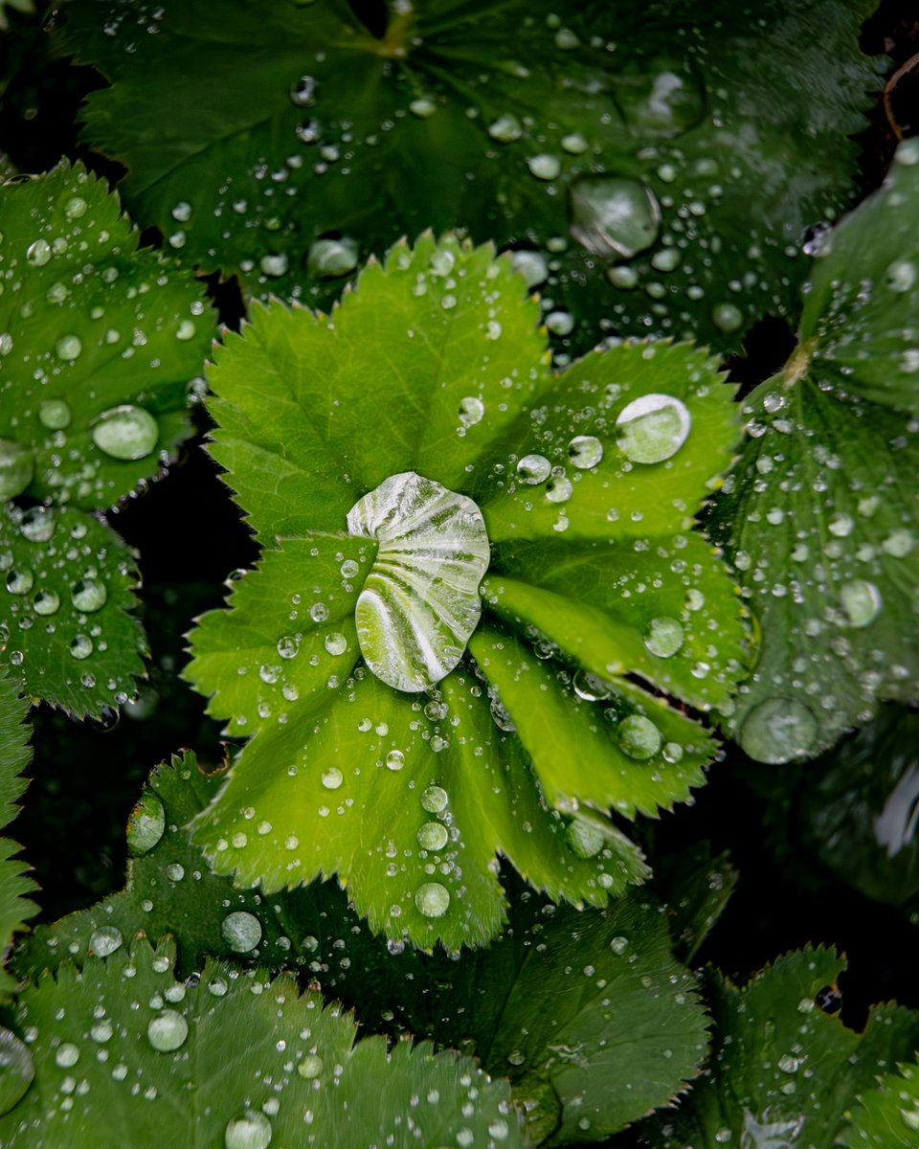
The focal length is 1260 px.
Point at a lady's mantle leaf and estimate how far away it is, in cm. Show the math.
Location: (539, 603)
Edges: (447, 942), (481, 253)
Size in the image = √((481 - 447)² + (942 - 253)²) = 690 px
True size ≈ 4.8 cm
Distance = focal length × true size / size in the image = 1260 × 4.8 / 690 = 8.8 cm
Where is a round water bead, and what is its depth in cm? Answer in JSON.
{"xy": [777, 731], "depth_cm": 9.5}
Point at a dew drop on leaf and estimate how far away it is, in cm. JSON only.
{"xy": [614, 216], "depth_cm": 10.1}
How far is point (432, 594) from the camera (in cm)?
8.8
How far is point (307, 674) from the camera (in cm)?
8.7
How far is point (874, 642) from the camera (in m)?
0.095
